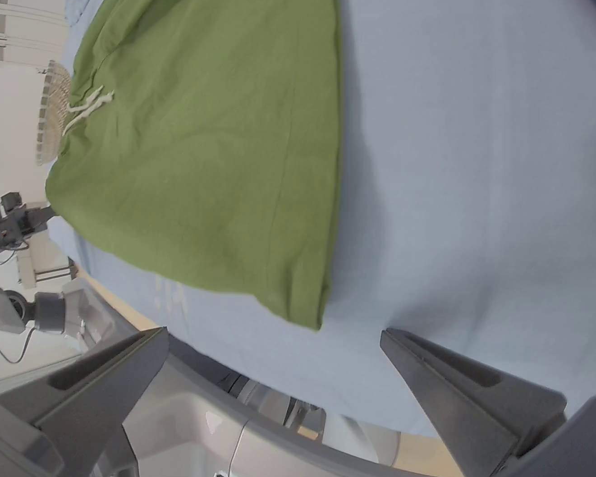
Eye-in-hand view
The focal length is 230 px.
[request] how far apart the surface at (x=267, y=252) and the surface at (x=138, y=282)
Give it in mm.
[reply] Approximately 183 mm.
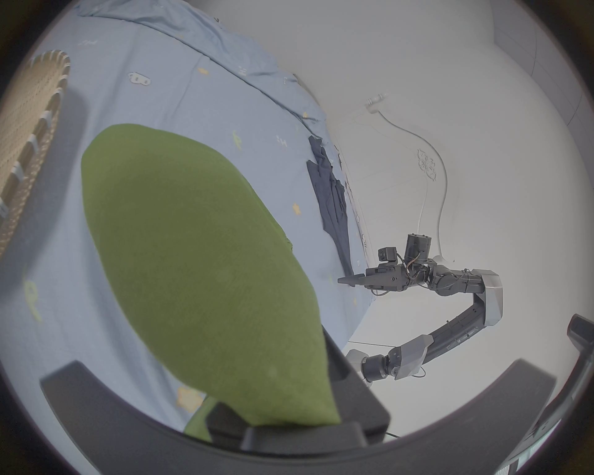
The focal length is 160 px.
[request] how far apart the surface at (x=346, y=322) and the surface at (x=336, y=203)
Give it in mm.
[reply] Approximately 504 mm.
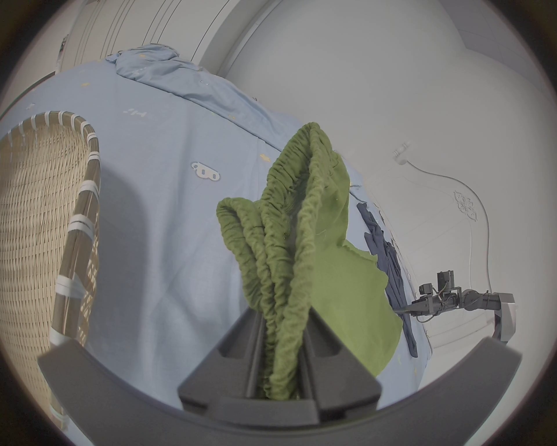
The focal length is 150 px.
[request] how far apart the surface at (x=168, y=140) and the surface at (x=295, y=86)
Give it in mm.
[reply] Approximately 1380 mm.
